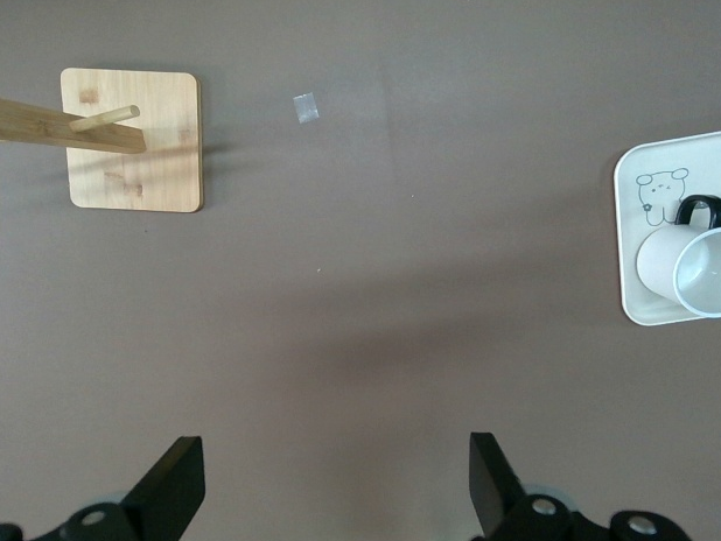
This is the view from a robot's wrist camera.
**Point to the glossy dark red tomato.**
not in view

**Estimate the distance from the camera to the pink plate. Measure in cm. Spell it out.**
not in frame

**In this picture, how far from the camera is the point at 204,85, in cm? Spell it out.**
fifty-three centimetres

**Locate the tray with one point.**
714,164

